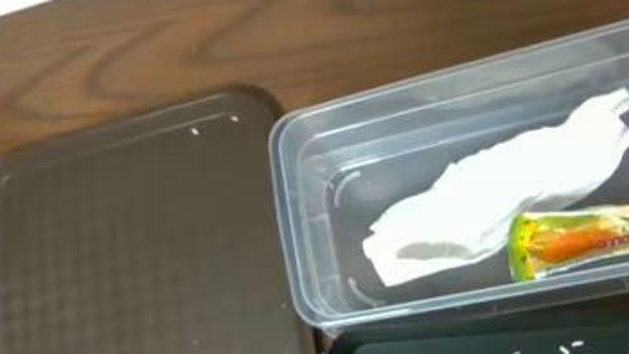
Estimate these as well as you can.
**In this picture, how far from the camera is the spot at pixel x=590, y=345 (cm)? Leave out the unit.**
37.4

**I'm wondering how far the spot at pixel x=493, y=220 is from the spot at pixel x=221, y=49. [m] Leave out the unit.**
0.268

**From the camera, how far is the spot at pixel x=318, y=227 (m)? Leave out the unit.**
0.430

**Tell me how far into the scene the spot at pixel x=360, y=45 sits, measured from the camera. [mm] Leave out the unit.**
478

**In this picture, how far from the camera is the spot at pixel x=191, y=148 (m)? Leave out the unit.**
0.485

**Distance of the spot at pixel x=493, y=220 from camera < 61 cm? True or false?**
true

